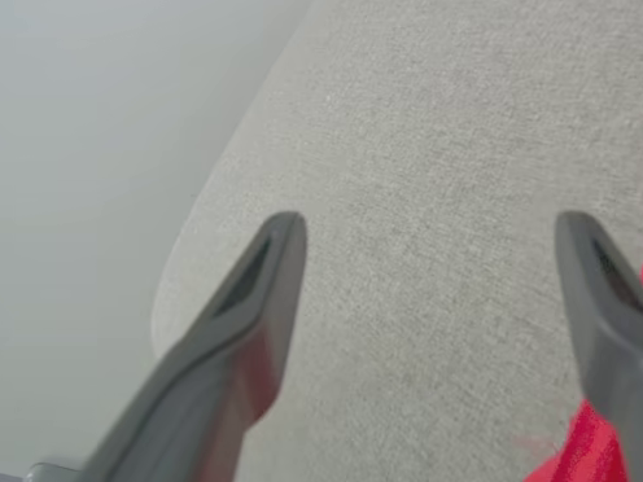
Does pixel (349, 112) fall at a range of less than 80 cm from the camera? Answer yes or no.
yes
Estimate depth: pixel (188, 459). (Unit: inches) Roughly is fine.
3
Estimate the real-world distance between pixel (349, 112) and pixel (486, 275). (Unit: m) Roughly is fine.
0.19
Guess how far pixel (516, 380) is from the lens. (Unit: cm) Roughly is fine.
23
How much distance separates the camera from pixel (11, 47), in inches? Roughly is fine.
35
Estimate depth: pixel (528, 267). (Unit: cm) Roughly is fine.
24
